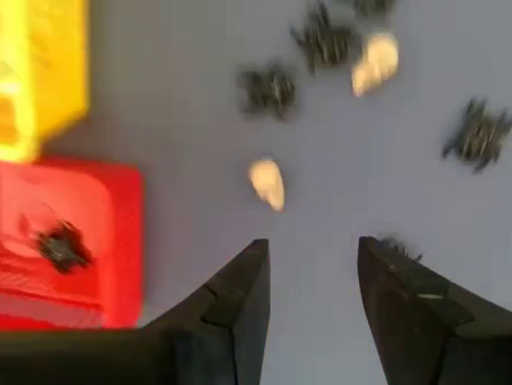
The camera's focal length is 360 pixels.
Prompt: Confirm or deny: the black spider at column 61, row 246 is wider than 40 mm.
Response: No.

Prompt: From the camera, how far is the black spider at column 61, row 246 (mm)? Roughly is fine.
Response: 206

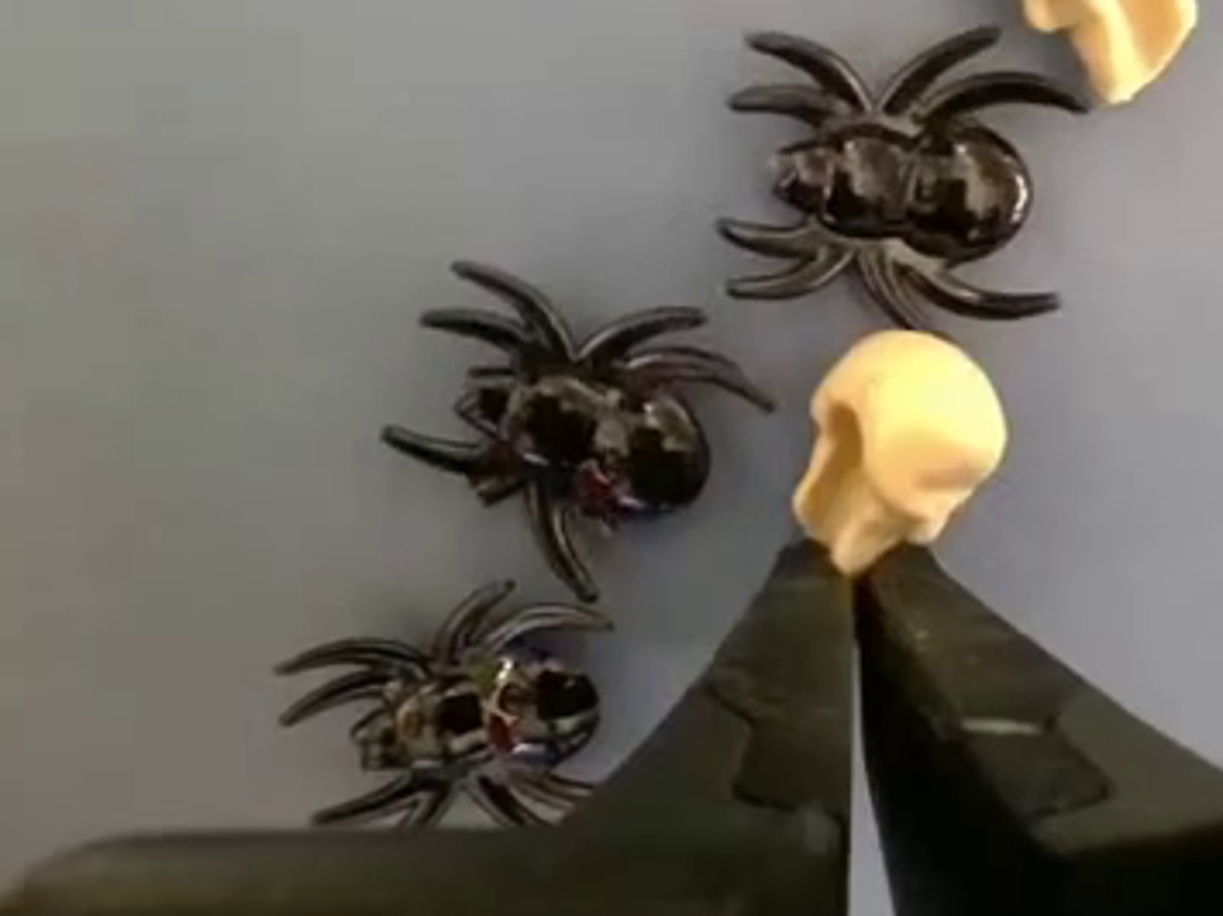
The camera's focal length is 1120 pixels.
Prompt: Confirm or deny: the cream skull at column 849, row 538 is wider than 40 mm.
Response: No.

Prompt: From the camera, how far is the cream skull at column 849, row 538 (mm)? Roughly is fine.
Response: 102

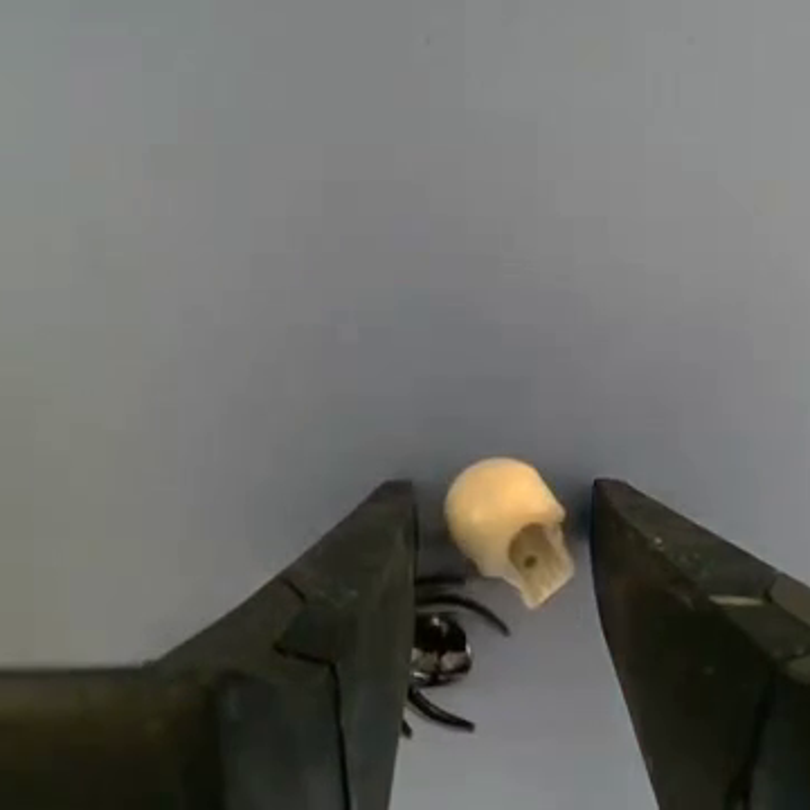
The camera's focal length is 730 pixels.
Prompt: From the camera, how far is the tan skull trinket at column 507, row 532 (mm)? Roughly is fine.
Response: 101

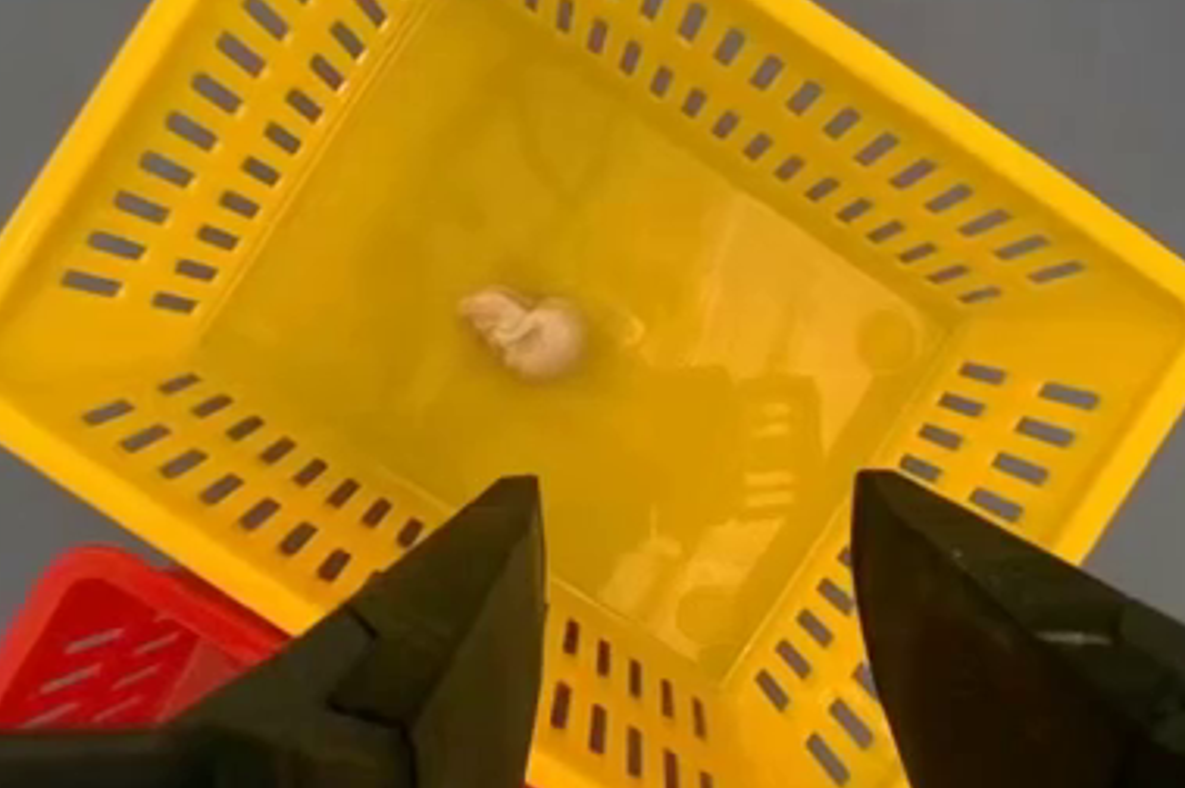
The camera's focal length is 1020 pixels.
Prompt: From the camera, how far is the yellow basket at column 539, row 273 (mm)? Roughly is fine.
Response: 198

